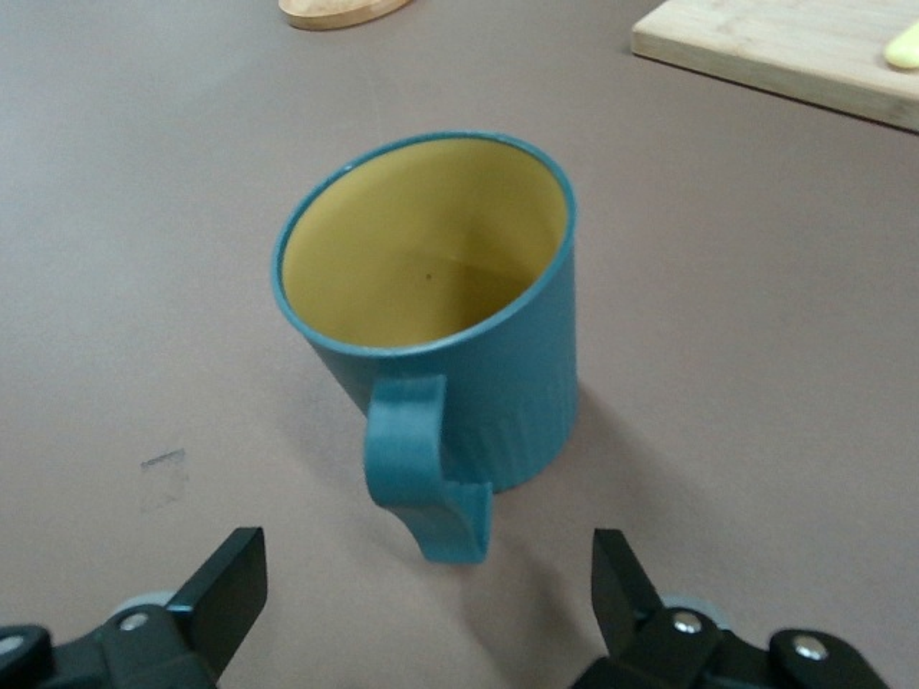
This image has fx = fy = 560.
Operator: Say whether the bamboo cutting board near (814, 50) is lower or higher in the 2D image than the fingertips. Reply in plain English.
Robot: The bamboo cutting board near (814, 50) is higher in the 2D image.
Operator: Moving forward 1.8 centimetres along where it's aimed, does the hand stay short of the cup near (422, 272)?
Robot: Yes
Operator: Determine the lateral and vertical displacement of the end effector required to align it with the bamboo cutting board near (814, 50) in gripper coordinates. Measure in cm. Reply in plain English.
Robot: The in-plane displacement from the gripper axis to the bamboo cutting board near (814, 50) amounts to 19.4 centimetres to the right and 20.8 centimetres up.
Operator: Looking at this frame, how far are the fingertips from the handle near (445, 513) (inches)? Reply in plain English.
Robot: The Euclidean distance from the gripper fingertips to the handle near (445, 513) is 1.6 inches.
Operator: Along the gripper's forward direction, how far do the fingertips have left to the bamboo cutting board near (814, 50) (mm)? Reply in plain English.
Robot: In the pointing direction, the distance still to close between the jaws and the bamboo cutting board near (814, 50) is 145 millimetres.
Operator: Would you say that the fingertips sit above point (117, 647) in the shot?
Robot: Yes.
